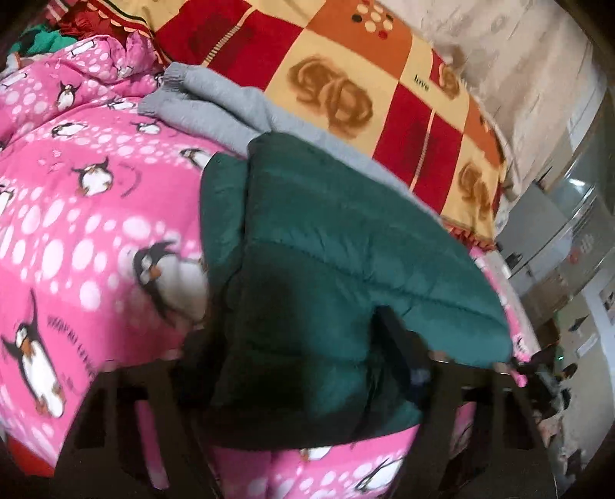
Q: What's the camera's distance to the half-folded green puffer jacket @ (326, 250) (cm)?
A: about 12.4 centimetres
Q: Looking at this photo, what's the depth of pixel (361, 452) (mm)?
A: about 121 millimetres
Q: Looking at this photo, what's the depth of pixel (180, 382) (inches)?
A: about 2.4 inches
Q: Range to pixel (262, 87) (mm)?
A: about 377 millimetres
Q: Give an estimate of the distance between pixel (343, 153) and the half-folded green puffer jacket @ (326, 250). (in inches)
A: about 14.1 inches
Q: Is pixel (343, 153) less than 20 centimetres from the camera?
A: no
